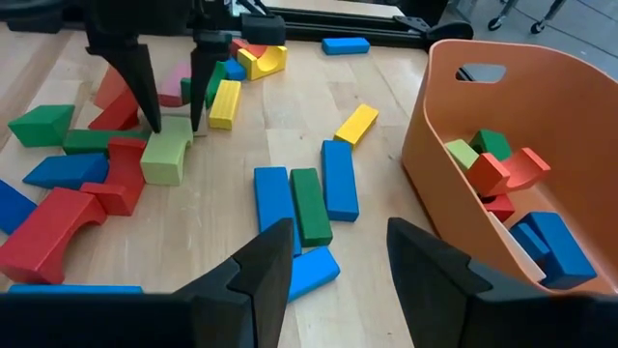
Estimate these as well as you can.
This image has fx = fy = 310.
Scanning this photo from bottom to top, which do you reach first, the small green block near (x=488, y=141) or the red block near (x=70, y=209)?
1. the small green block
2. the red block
2
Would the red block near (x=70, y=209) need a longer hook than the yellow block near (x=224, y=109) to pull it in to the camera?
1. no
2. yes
1
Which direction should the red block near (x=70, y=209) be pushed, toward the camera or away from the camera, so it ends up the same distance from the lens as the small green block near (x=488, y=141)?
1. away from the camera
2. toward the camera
1
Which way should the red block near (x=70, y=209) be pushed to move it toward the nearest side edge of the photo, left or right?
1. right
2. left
2
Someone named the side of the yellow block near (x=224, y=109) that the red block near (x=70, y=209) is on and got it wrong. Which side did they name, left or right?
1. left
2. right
2
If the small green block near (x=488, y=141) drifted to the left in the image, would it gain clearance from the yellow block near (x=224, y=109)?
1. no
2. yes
1
